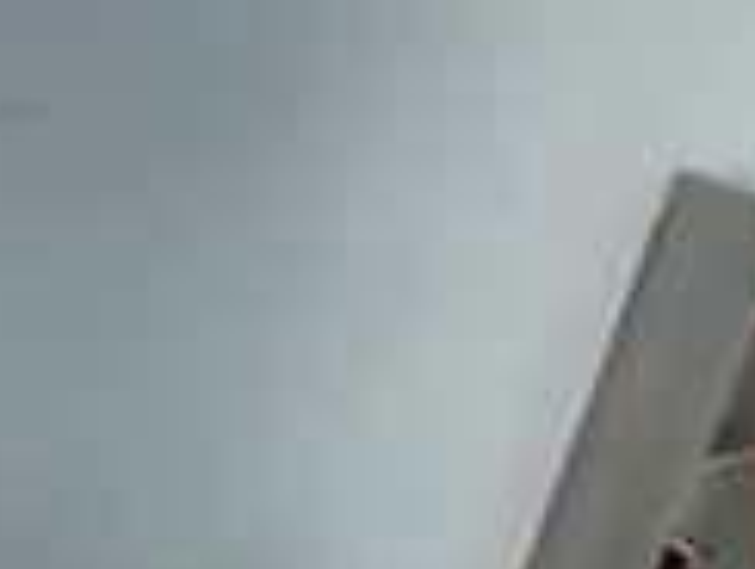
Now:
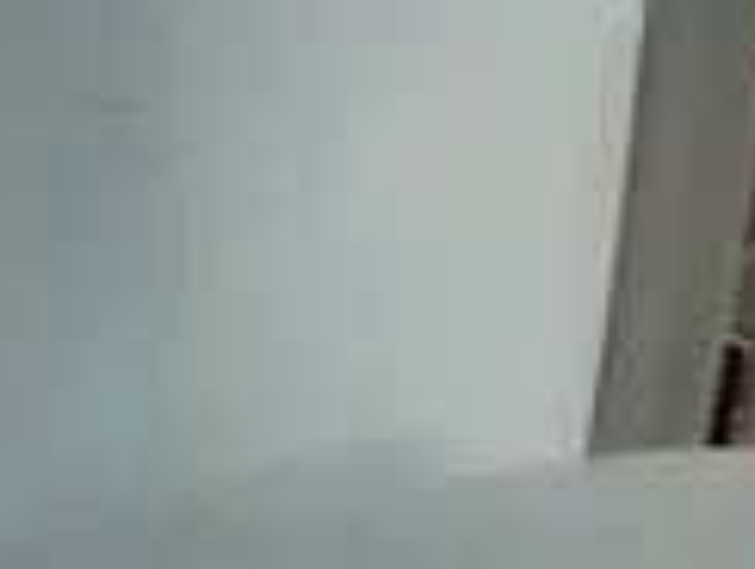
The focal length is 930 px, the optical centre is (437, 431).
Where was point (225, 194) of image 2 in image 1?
[137, 248]
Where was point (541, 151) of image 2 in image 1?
[513, 305]
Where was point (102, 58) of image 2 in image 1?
[35, 80]
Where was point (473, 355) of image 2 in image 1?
[385, 486]
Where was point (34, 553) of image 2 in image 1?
out of view
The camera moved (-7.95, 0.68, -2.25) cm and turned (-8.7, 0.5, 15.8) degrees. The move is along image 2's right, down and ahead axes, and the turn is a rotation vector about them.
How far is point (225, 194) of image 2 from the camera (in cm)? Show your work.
In image 1: (137, 248)
Lens distortion: too large to triangulate
Depth by eye ≈ 47.5 cm
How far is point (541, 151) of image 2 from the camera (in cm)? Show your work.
In image 1: (513, 305)
Lens distortion: too large to triangulate
Depth by eye ≈ 78.2 cm
